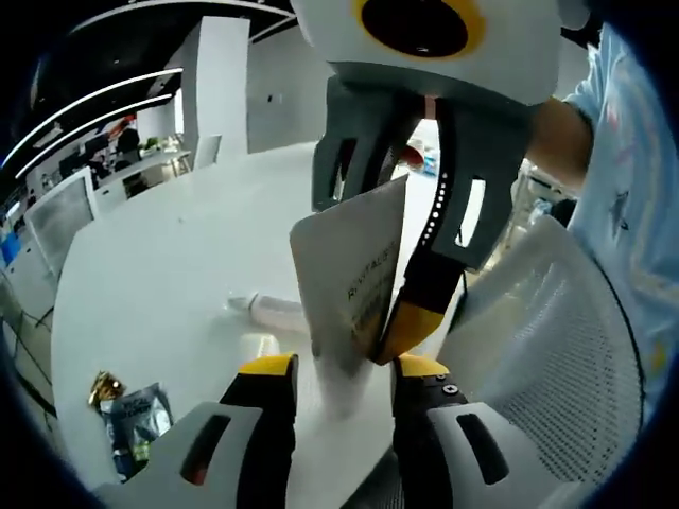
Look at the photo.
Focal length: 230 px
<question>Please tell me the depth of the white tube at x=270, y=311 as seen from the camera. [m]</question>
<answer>Around 0.222 m</answer>
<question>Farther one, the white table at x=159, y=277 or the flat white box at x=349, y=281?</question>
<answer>The white table</answer>
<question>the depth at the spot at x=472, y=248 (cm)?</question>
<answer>Around 7.5 cm</answer>
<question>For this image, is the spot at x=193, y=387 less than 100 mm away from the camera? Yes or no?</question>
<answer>No</answer>
